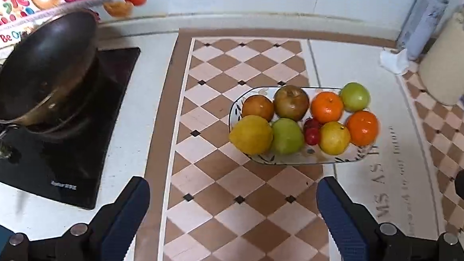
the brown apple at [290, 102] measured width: 64 millimetres
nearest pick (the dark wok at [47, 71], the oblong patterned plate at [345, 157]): The oblong patterned plate
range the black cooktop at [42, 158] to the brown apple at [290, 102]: 527 millimetres
